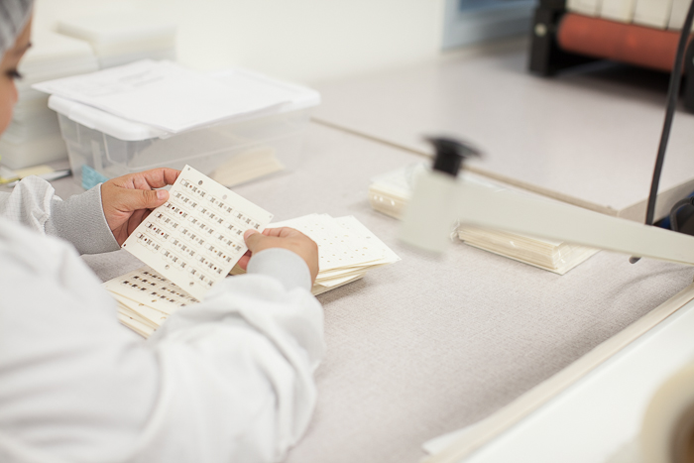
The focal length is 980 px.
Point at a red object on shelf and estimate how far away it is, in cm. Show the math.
Location: (619, 41)
Edge pixels: (558, 30), (675, 52)
Apparent size = sqrt((675 - 558)^2 + (52 - 30)^2) = 119 px
Actual size ≈ 23.1 cm
Depth = focal length * actual size / apparent size = 980 * 23.1 / 119 = 190.2 cm
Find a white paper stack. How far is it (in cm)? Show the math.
Location: (176, 95)
Edge pixels: (34, 87), (317, 99)
Apparent size = sqrt((317 - 34)^2 + (99 - 87)^2) = 283 px
Actual size ≈ 40.0 cm
Depth = focal length * actual size / apparent size = 980 * 40.0 / 283 = 138.5 cm
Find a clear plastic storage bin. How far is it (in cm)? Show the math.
Location: (175, 151)
Edge pixels: (66, 145), (300, 145)
Apparent size = 300 - 66 = 234 px
Actual size ≈ 32.8 cm
Depth = focal length * actual size / apparent size = 980 * 32.8 / 234 = 137.4 cm
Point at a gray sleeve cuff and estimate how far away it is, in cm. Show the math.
Location: (82, 223)
Edge pixels: (54, 200), (117, 250)
Apparent size = sqrt((117 - 54)^2 + (250 - 200)^2) = 80 px
Actual size ≈ 9.6 cm
Depth = focal length * actual size / apparent size = 980 * 9.6 / 80 = 117.6 cm
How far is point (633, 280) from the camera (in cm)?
121.6
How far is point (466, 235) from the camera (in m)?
1.283
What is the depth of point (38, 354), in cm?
85.8
